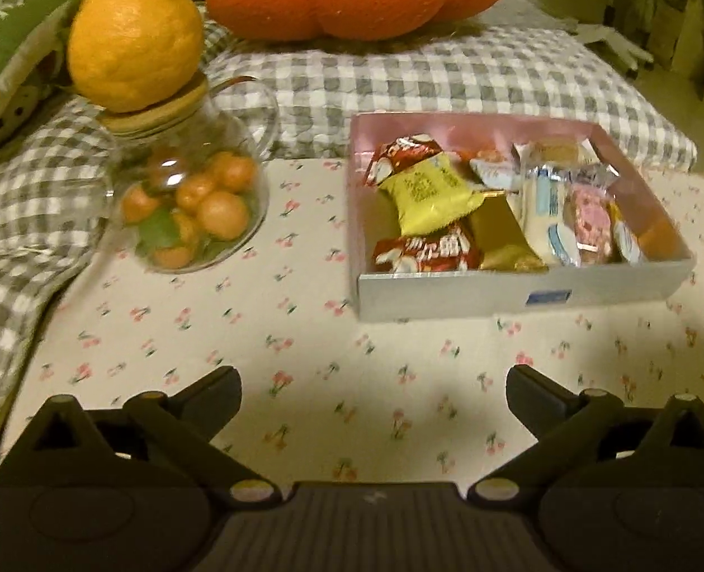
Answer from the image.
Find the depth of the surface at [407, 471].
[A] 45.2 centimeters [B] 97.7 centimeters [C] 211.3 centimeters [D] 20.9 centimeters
[D]
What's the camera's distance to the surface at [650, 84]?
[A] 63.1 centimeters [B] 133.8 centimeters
[B]
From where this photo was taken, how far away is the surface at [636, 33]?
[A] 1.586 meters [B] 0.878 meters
[A]
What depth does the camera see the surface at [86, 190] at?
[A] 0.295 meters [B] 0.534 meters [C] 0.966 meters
[A]
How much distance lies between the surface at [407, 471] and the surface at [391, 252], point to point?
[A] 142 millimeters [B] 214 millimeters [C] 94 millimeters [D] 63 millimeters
[A]
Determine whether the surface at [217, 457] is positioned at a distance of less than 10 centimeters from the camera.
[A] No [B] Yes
[B]
